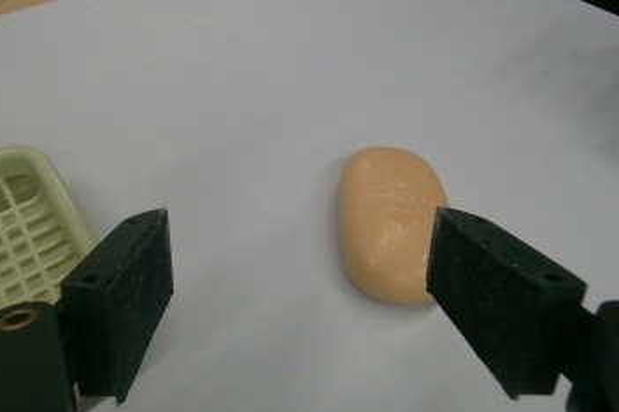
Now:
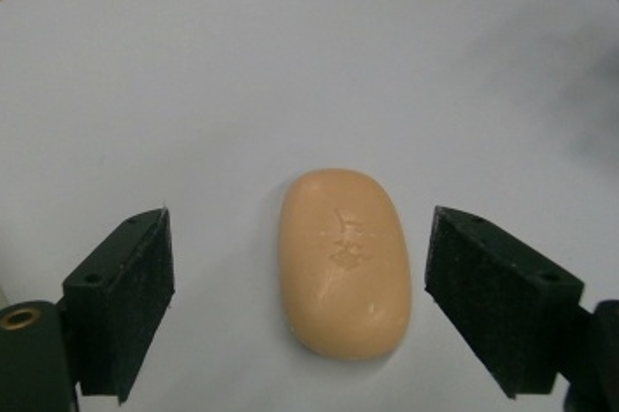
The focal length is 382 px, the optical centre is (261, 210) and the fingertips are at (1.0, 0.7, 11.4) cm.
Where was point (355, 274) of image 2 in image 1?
[410, 229]
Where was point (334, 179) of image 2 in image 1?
[386, 154]
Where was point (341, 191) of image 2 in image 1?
[394, 164]
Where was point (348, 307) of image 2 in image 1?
[404, 256]
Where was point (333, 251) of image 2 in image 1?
[390, 210]
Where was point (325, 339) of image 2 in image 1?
[380, 284]
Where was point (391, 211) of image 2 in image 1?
[438, 182]
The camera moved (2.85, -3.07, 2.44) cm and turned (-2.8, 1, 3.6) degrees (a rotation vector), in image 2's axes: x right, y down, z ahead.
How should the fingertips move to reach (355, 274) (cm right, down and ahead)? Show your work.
Match in image 1: (410, 229)
Lens distortion: small
Without the rotation = (410, 229) rotated by (2.8, -1, -3.6) degrees = (403, 201)
Parallax in y = 201 - 274 = -73 px
Pixels from centre = 201 - 210 = -9 px
Depth = (focal length · move down - pixels from centre · move ahead) / parallax = (382 · (-3.07) - (-9) · 2.44) / (-73) = (-1172.74 - (-21.96)) / (-73) = -1150.78 / (-73) = 15.8 cm
Right of the camera = (x - centre x) · depth / focal length = (355 - 261) · 15.8 / 382 = 3.9 cm
Down from the camera = (y - centre y) · depth / focal length = (274 - 210) · 15.8 / 382 = 2.6 cm
From the fingertips = (right, down, depth) - fingertips = (3.9, 2.6, 15.8) - (1.0, 0.7, 11.4) = (2.9, 1.9, 4.4) cm
Between the fingers? no
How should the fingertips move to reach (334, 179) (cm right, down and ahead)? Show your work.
Match in image 1: (386, 154)
Lens distortion: small
Without the rotation = (386, 154) rotated by (2.8, -1, -3.6) degrees = (375, 128)
Parallax in y = 128 - 179 = -51 px
Pixels from centre = 128 - 210 = -82 px
Depth = (focal length · move down - pixels from centre · move ahead) / parallax = (382 · (-3.07) - (-82) · 2.44) / (-51) = (-1172.74 - (-200.08)) / (-51) = -972.66 / (-51) = 19.1 cm
Right of the camera = (x - centre x) · depth / focal length = (334 - 261) · 19.1 / 382 = 3.7 cm
Down from the camera = (y - centre y) · depth / focal length = (179 - 210) · 19.1 / 382 = -1.6 cm
From the fingertips = (right, down, depth) - fingertips = (3.7, -1.6, 19.1) - (1.0, 0.7, 11.4) = (2.7, -2.3, 7.7) cm
Between the fingers? no
